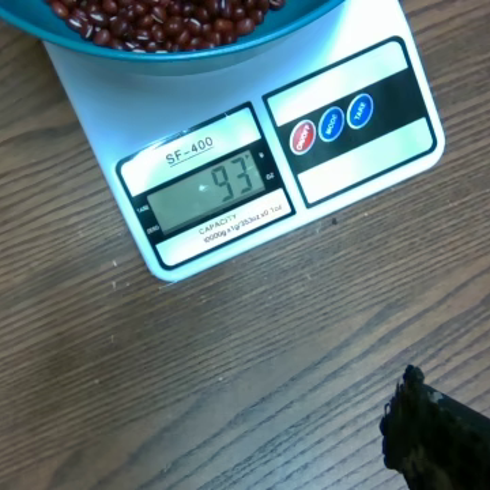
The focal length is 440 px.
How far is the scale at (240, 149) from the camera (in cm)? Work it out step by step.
True size ≈ 15.1 cm
Edges: (103, 167), (409, 29)
Apparent size = √((409 − 103)² + (167 − 29)²) = 336 px
Distance from the camera = focal length × true size ÷ apparent size = 440 × 15.1 ÷ 336 = 19.8 cm
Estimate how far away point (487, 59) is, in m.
0.218
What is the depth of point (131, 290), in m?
0.225
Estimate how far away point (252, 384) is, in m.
0.228
